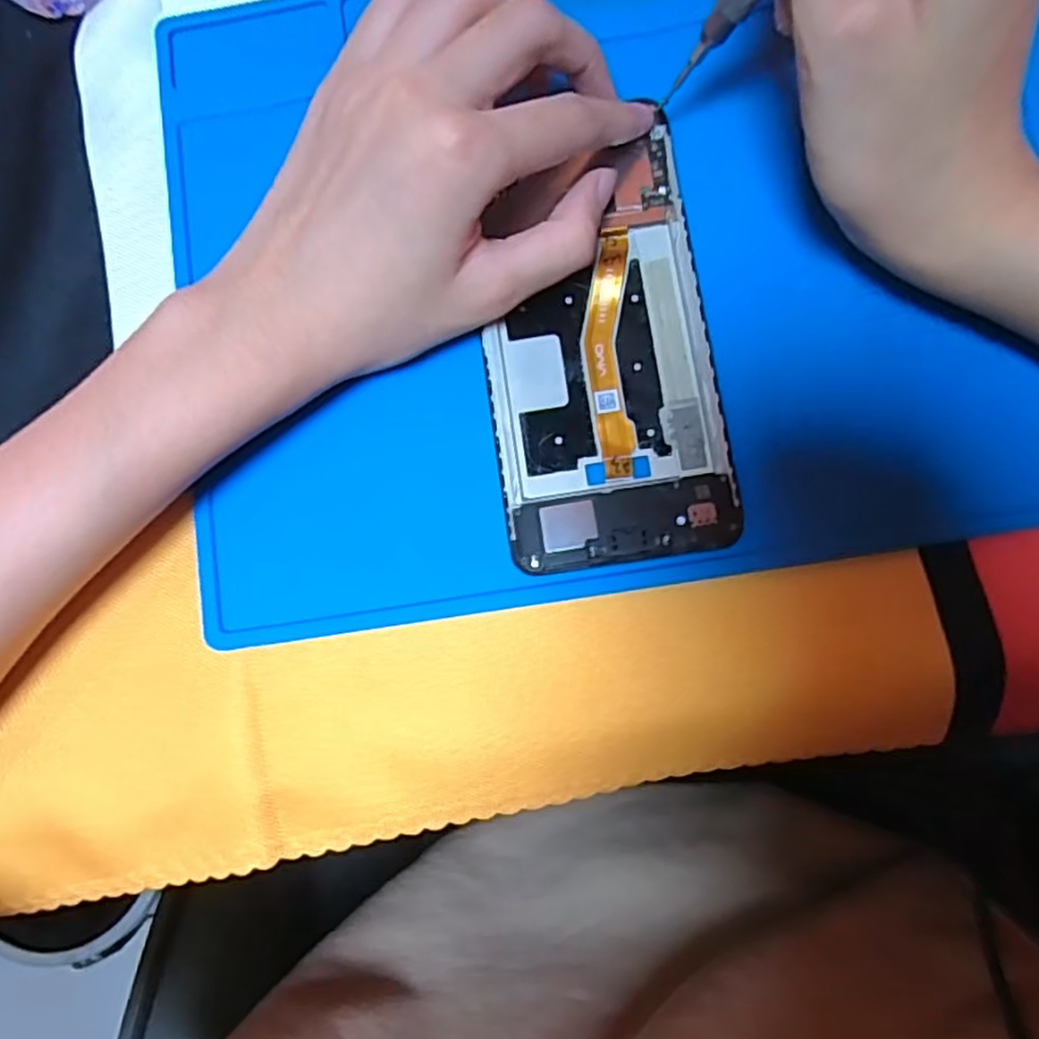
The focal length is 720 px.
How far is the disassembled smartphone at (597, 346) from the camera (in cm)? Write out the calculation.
Opposite edges: (576, 160), (633, 562)
Actual size across the view ≈ 12.9 cm
Apparent size = √((633 - 576)² + (562 - 160)²) = 406 px
Depth = focal length · actual size / apparent size = 720 · 12.9 / 406 = 22.9 cm
